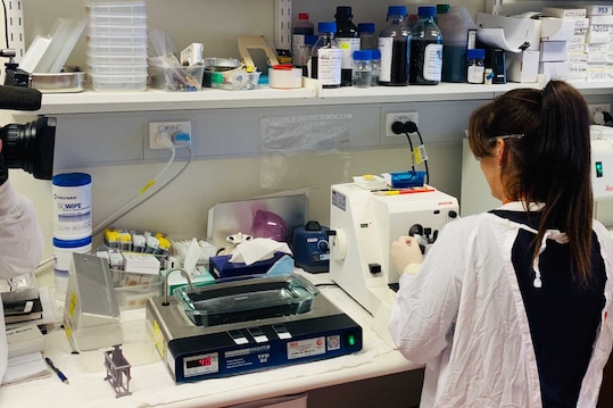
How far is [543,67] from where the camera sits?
7.56 ft

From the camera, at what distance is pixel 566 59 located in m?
2.33

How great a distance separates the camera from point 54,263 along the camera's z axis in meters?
2.07

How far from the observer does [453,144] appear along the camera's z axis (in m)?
2.54

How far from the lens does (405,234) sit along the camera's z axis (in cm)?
185

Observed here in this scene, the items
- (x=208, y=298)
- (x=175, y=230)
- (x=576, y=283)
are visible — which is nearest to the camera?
(x=576, y=283)

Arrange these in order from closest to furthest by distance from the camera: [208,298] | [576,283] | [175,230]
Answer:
1. [576,283]
2. [208,298]
3. [175,230]

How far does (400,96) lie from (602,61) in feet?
2.56

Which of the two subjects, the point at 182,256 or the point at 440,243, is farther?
the point at 182,256

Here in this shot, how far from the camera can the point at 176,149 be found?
215cm

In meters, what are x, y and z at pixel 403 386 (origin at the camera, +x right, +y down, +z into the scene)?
(0.34, 0.65, 2.63)

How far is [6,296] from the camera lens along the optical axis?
1.76m

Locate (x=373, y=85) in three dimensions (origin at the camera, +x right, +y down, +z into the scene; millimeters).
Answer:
(195, -344, 2126)

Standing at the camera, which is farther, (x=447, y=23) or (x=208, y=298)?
(x=447, y=23)

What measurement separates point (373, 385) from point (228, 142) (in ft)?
3.35

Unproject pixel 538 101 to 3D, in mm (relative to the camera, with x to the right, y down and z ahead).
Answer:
(430, -190, 1357)

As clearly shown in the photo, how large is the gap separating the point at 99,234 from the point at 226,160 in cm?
43

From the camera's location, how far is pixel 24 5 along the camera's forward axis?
1.90 metres

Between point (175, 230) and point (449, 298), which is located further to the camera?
point (175, 230)

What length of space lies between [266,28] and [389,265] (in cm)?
83

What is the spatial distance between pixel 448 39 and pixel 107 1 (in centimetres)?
103

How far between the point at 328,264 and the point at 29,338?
87 cm

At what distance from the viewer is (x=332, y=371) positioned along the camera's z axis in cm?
161
